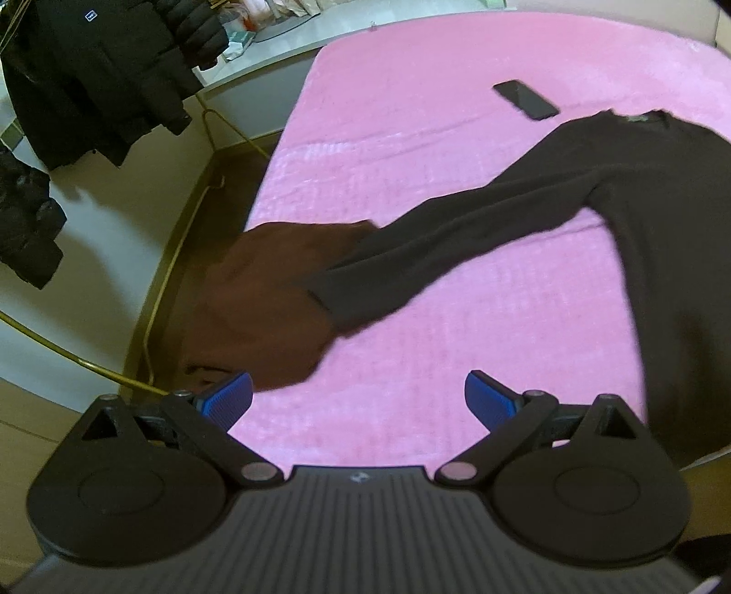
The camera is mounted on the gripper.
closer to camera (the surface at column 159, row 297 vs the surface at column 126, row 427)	The surface at column 126, row 427.
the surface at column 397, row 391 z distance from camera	37.4 centimeters.
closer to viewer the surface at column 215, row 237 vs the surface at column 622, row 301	The surface at column 622, row 301.
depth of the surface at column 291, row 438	38.2 centimeters.
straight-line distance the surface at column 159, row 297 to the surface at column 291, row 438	137.5 centimeters.
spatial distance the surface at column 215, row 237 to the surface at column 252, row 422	131.8 centimeters.
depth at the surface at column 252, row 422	40.6 centimeters.
